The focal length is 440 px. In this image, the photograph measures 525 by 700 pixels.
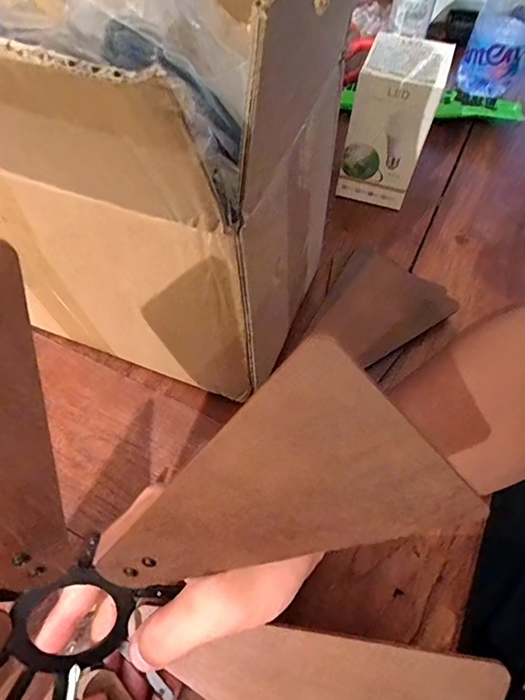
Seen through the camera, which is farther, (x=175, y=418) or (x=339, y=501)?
(x=175, y=418)

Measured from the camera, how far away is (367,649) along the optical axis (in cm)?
19.3

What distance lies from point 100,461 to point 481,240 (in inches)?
15.29

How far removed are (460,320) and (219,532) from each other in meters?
0.275

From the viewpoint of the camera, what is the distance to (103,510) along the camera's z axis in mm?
290

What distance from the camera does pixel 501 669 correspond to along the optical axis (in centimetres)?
18.2

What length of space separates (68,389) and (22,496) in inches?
7.42

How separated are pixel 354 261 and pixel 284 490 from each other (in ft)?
0.904

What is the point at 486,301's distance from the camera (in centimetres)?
38.3

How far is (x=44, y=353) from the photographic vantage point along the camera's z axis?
1.143 feet

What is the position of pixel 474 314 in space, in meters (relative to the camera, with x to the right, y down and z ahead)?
(0.180, -0.031, 0.370)

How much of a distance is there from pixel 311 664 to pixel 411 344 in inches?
9.40

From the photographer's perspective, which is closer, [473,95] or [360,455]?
[360,455]

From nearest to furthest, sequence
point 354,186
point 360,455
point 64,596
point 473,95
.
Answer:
point 360,455 → point 64,596 → point 354,186 → point 473,95

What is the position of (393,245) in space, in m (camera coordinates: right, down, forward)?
(0.124, -0.099, 0.413)

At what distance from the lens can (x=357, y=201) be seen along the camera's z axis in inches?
17.29

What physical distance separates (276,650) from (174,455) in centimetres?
14.2

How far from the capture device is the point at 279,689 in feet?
0.669

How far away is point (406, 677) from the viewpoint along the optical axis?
19.1 centimetres

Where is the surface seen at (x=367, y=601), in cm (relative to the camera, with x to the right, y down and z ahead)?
(6.3, 15.2, 26.4)

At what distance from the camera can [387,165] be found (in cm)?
39.8

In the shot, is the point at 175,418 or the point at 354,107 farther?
the point at 354,107

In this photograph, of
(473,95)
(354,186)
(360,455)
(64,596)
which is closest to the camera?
(360,455)
